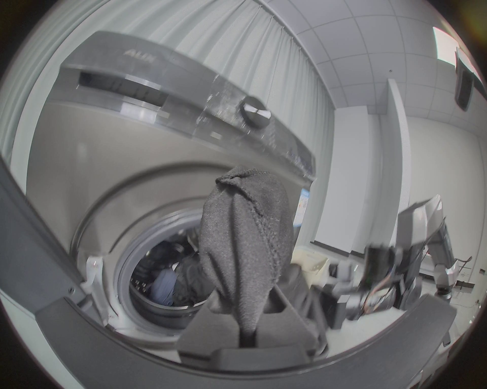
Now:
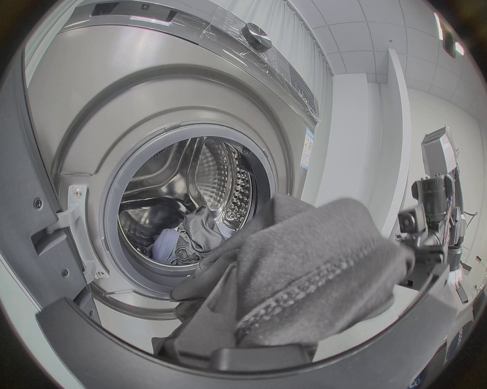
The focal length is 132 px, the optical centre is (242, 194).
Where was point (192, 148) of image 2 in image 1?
hidden
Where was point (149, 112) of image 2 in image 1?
[153, 206]
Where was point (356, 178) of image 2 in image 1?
[357, 212]
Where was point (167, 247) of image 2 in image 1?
[165, 288]
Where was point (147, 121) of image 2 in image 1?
[152, 214]
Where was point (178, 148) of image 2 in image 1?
hidden
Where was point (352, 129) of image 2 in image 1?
[353, 163]
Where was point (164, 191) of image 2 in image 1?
hidden
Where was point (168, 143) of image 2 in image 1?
[170, 233]
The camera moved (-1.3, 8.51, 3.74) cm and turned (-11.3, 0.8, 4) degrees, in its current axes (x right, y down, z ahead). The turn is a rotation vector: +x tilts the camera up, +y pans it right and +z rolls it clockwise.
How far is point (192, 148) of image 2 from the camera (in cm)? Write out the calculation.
Same point in image 1: hidden, so can't triangulate
Estimated depth: about 41.7 cm
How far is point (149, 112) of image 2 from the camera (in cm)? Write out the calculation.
Same point in image 1: (153, 206)
Lens distortion: too large to triangulate
Estimated depth: about 11.1 cm
